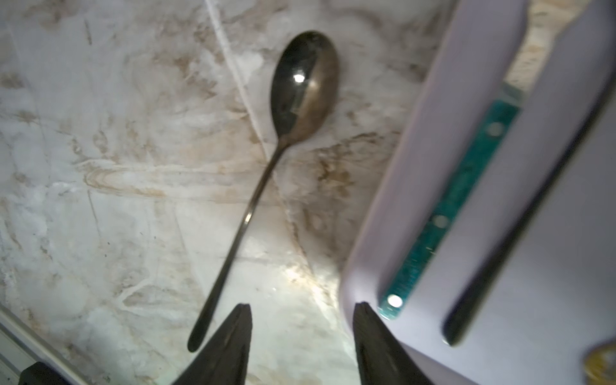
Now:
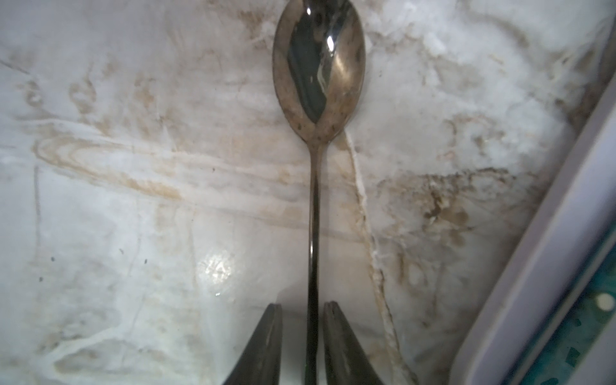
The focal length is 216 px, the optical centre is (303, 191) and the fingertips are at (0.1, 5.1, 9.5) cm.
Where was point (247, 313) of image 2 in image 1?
[215, 261]
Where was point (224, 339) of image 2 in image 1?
[205, 278]
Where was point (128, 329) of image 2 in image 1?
[154, 278]
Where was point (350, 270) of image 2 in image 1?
[273, 225]
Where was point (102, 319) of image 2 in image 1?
[140, 274]
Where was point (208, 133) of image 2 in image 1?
[172, 149]
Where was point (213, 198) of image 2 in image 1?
[183, 191]
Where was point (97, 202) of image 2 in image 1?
[122, 206]
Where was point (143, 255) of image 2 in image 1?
[153, 234]
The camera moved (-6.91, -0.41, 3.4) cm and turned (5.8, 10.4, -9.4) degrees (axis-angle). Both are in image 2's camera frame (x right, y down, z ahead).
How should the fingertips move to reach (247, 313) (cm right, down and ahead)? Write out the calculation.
Same point in image 1: (215, 261)
Lens distortion: small
Without the rotation = (215, 261) rotated by (-5.8, -10.4, 9.4) degrees = (146, 274)
Disparity in x = 146 − 247 = -101 px
Pixels from centre = 146 − 303 = -157 px
Depth = (focal length × move right − pixels from centre × move ahead) ÷ disparity = (216 × (-6.91) − (-157) × 3.4) ÷ (-101) = (-1492.56 − (-533.8)) ÷ (-101) = -958.76 ÷ (-101) = 9.5 cm
Right of the camera ≈ -2.5 cm
Down from the camera ≈ 5.0 cm
From the fingertips = (right, down, depth) − fingertips = (-2.5, 5.0, 9.5) − (0.1, 5.1, 9.5) = (-2.6, -0.1, 0.0) cm
Between the fingers? maybe
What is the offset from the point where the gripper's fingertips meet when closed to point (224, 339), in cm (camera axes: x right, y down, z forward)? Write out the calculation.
Same point in image 1: (205, 278)
Lens distortion: small
Without the rotation = (205, 278) rotated by (-5.8, -10.4, 9.4) degrees = (129, 293)
Disparity in x = 129 − 224 = -95 px
Pixels from centre = 129 − 303 = -174 px
Depth = (focal length × move right − pixels from centre × move ahead) ÷ disparity = (216 × (-6.91) − (-174) × 3.4) ÷ (-95) = (-1492.56 − (-591.6)) ÷ (-95) = -900.96 ÷ (-95) = 9.5 cm
Right of the camera ≈ -3.5 cm
Down from the camera ≈ 6.0 cm
From the fingertips = (right, down, depth) − fingertips = (-3.5, 6.0, 9.5) − (0.1, 5.1, 9.5) = (-3.6, 0.9, 0.0) cm
Between the fingers? maybe
